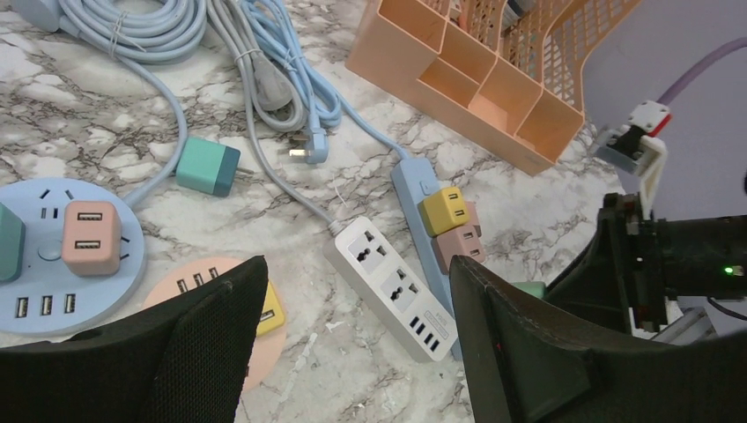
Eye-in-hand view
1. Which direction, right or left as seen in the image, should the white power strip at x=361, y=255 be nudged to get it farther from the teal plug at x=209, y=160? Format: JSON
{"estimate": "right"}
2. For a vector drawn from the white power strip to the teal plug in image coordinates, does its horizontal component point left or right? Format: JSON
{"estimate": "left"}
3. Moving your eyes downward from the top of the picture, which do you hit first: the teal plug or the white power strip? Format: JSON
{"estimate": "the teal plug"}
